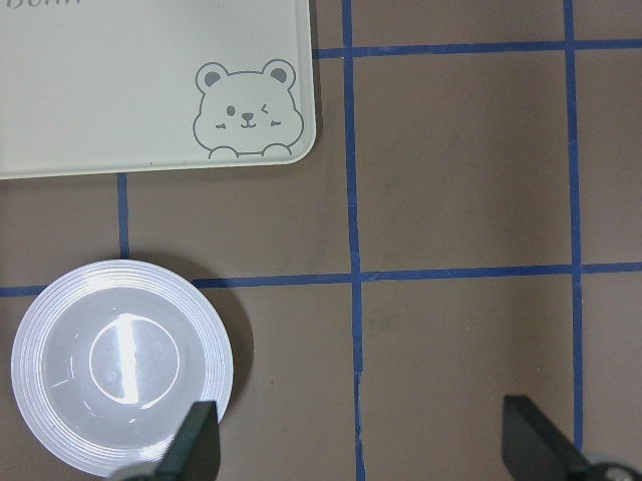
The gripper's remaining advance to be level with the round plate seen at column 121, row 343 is 32.2 centimeters.
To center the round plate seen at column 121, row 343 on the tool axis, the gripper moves 22.5 centimeters left and 8.7 centimeters down.
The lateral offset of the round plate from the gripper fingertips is 22.5 centimeters left.
